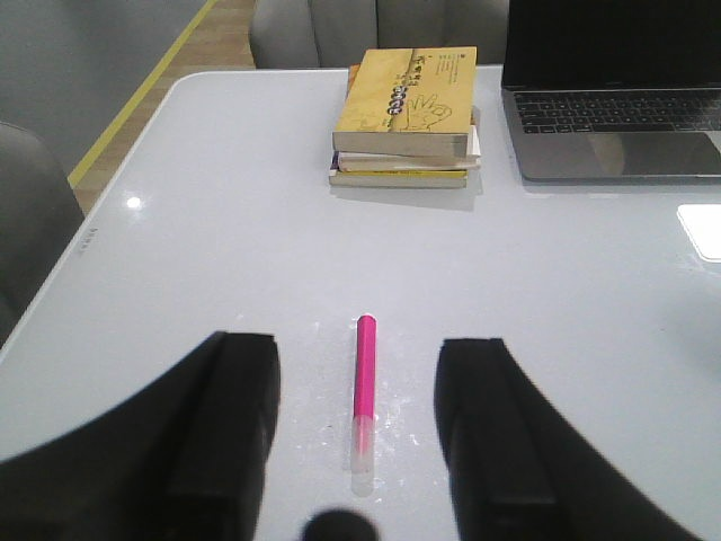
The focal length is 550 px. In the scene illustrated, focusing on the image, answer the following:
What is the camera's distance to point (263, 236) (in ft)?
1.870

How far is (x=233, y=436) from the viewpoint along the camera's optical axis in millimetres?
84

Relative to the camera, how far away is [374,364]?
43.3cm

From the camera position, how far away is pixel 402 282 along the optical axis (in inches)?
20.22

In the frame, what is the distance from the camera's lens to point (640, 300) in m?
0.484

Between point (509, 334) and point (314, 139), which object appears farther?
point (314, 139)

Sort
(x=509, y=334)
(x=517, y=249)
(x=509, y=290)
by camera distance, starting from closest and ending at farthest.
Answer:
(x=509, y=334)
(x=509, y=290)
(x=517, y=249)

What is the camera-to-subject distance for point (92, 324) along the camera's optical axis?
1.617 feet

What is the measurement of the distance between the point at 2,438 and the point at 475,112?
61.6 centimetres

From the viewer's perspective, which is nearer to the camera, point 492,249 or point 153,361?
point 153,361

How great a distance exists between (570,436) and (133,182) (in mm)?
644

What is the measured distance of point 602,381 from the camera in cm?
42.7

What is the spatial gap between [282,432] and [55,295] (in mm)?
269

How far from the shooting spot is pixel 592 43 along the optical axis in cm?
71.9

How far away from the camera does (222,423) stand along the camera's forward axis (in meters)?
0.087

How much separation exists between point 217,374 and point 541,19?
0.727 metres

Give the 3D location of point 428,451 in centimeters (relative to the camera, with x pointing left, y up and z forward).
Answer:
(-4.7, -14.5, 39.1)

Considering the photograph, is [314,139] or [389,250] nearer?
[389,250]

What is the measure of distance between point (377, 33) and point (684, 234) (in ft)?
2.466

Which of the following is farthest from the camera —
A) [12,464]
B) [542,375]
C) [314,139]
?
[314,139]

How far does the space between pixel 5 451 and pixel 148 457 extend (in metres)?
0.427

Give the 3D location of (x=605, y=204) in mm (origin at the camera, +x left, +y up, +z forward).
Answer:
(-255, 43, 580)

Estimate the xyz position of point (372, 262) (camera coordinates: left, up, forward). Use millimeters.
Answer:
(-11, -16, 535)
